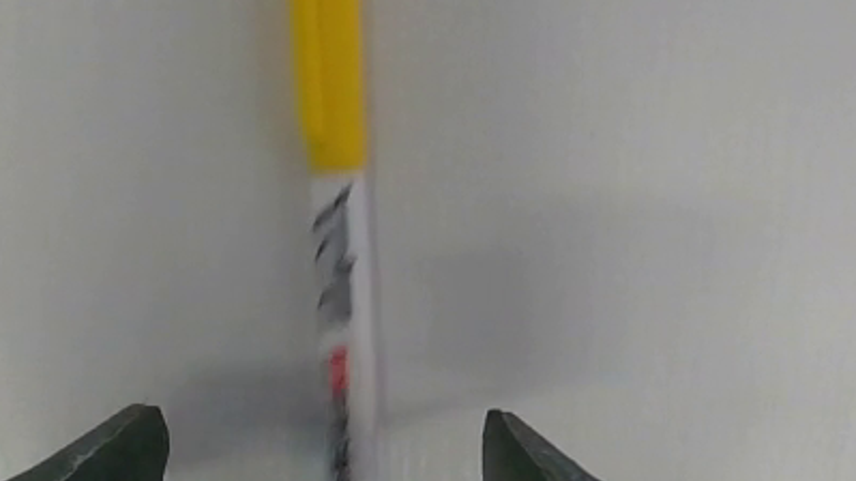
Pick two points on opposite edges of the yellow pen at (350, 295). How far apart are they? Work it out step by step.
Physical size ≈ 1.1 cm
Endpoints: (317, 298), (375, 294)
Apparent size = √((375 − 317)² + (298 − 294)²) = 58 px
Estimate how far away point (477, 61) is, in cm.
16.0
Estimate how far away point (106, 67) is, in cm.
14.5
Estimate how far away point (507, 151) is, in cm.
16.6
